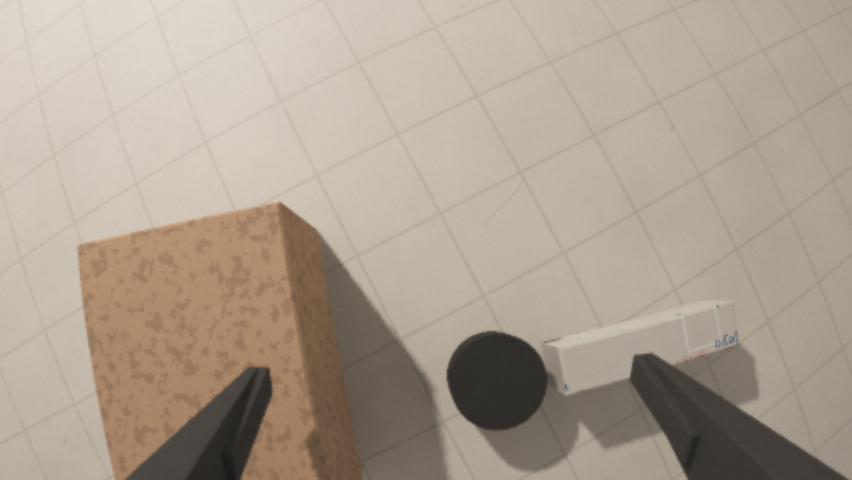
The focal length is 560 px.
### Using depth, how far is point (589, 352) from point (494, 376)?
3.3 centimeters

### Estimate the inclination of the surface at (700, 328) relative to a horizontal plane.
0 deg

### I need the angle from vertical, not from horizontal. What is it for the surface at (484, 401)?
90 deg

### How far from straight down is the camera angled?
7 deg

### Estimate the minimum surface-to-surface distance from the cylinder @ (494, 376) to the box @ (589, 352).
0.4 centimeters

